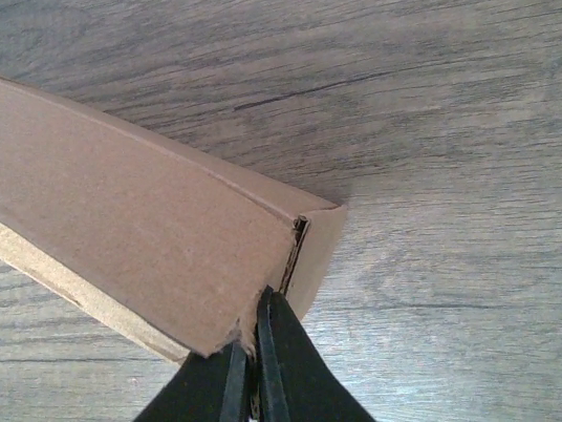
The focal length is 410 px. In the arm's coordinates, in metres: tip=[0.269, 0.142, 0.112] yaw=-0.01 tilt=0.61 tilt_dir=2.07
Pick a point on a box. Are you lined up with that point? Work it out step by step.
Box: at (157, 235)
Where the gripper would land if lowered straight down: (321, 263)
Offset right in the picture ~ -0.020 m
Offset up in the picture ~ 0.019 m
Picture right, in the arm's axes = (cos(yaw), sin(yaw)) = (cos(-0.01), sin(-0.01)) = (1.000, -0.010)
Picture up, in the arm's axes = (-sin(yaw), cos(yaw)) = (0.010, 1.000)
Move = offset right * picture right + offset up * picture up = -0.020 * (1.000, -0.010) + 0.019 * (0.010, 1.000) = (-0.020, 0.019) m
Target = tip + move = (0.269, 0.142) + (-0.020, 0.019) = (0.249, 0.161) m
Distance to move = sqrt((-0.020)**2 + 0.019**2) = 0.028 m
Lined up (within 0.02 m)? 0.028 >= 0.02, so no
